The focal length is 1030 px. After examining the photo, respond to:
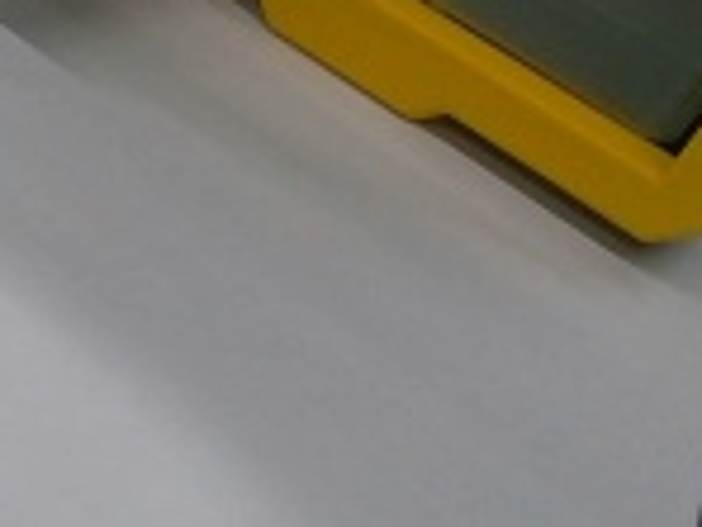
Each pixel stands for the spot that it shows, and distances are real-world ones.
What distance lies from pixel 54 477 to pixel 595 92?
173mm

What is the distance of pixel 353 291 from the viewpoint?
22.0 centimetres

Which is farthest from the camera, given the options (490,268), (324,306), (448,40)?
(448,40)

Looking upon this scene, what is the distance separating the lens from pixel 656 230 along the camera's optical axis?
265 mm

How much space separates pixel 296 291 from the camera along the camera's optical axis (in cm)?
21.2

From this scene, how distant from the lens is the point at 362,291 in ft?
0.72

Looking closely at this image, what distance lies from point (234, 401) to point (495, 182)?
120 millimetres

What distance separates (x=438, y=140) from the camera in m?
0.28

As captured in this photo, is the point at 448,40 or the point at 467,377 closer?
the point at 467,377

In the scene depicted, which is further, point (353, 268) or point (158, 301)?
point (353, 268)

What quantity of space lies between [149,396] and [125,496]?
0.02 metres

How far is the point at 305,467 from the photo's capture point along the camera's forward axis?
0.18 meters

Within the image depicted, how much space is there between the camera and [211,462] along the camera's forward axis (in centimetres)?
16.9

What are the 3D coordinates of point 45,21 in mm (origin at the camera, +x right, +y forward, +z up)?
(-76, 251, 61)

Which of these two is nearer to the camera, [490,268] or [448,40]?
[490,268]

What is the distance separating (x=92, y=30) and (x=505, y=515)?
0.506 feet

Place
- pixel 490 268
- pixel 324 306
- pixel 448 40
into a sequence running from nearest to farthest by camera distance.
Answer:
1. pixel 324 306
2. pixel 490 268
3. pixel 448 40

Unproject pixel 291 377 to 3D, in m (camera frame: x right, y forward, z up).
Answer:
(-0.011, 0.192, -0.021)

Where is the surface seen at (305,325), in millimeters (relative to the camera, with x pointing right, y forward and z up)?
(-9, 206, -12)

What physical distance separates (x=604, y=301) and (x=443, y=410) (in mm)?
70

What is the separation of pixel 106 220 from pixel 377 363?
2.39 inches

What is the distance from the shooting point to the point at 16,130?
214 mm

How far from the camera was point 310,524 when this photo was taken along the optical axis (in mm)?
168
